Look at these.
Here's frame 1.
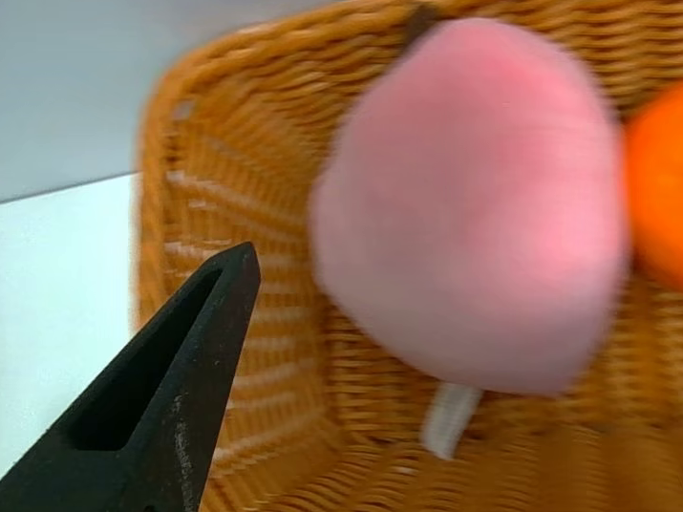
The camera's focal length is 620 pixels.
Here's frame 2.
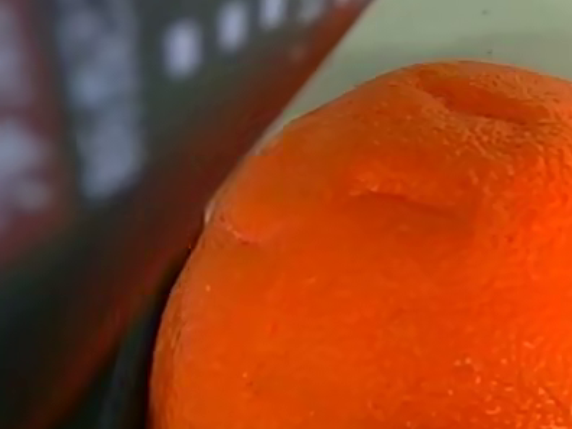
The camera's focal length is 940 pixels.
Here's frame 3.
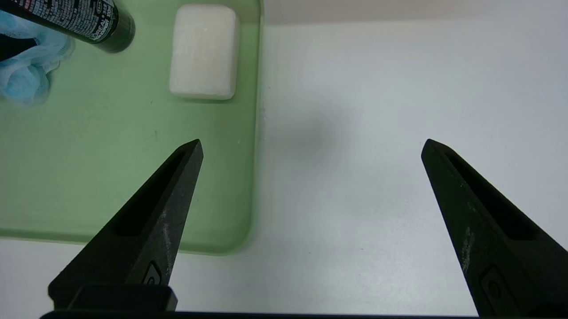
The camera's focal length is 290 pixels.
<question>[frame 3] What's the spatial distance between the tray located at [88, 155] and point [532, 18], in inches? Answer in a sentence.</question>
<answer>The tray located at [88, 155] and point [532, 18] sit about 18.1 in from each other.</answer>
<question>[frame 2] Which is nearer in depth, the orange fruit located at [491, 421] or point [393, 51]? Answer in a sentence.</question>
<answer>Between point [393, 51] and the orange fruit located at [491, 421], the nearer to the camera turns out to be the orange fruit located at [491, 421].</answer>
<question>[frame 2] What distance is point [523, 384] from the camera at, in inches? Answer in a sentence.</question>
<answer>From where the picture was taken, point [523, 384] is about 3.1 in away.</answer>
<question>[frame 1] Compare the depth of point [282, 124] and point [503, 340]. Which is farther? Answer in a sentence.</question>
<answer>Of point [282, 124] and point [503, 340], the one farther from the camera is point [282, 124].</answer>
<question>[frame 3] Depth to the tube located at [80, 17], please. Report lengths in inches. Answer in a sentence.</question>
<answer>The range from the camera to the tube located at [80, 17] is 9.5 in.</answer>
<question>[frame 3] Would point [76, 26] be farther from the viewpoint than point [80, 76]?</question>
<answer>no</answer>
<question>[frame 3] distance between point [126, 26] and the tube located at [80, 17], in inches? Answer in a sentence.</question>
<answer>As the crow flies, point [126, 26] to the tube located at [80, 17] is 2.2 in.</answer>
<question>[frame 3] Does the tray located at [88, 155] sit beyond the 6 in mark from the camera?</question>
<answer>yes</answer>
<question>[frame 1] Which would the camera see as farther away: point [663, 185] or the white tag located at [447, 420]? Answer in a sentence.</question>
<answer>Out of point [663, 185] and the white tag located at [447, 420], the one further from the camera is the white tag located at [447, 420].</answer>
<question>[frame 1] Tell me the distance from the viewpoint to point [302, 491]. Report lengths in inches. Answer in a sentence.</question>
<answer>The photo places point [302, 491] at a depth of 9.5 in.</answer>
